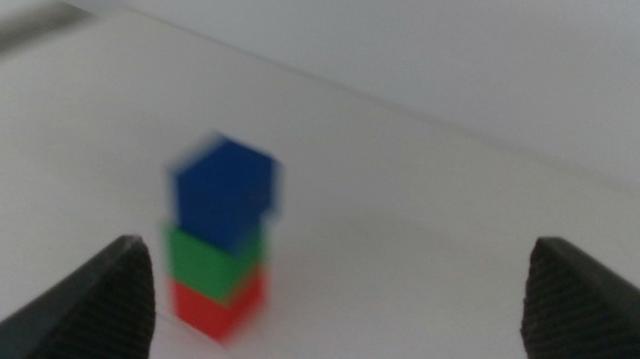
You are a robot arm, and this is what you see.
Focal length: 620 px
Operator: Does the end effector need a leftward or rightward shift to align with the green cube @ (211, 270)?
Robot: left
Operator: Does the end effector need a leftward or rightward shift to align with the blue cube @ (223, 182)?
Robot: left
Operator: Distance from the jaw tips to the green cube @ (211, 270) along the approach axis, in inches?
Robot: ~9.8 in
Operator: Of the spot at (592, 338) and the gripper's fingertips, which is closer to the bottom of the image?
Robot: the spot at (592, 338)
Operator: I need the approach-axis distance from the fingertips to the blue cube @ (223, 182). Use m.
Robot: ~0.244 m
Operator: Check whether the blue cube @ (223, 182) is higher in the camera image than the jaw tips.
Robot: yes
